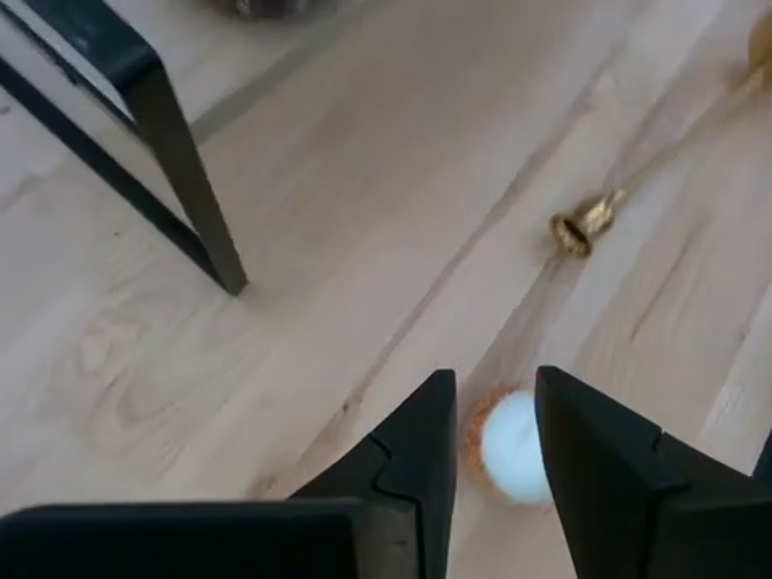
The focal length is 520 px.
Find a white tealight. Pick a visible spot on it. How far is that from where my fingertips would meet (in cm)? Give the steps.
Where the fingertips would meet: pixel (491, 386), depth: about 11.0 cm
White tealight: pixel (512, 451), depth: about 25.7 cm
Ahead = object depth - fingertip depth = 25.7 - 11.0 = 14.7 cm
Right of the fingertips: about 2.4 cm
Down from the fingertips: about 5.8 cm
Distance = sqrt(ahead^2 + right^2 + down^2) = sqrt(14.7^2 + 2.4^2 + 5.8^2) = 16.0 cm
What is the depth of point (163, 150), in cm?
13.0
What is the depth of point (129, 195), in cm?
26.3
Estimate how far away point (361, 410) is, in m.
0.272
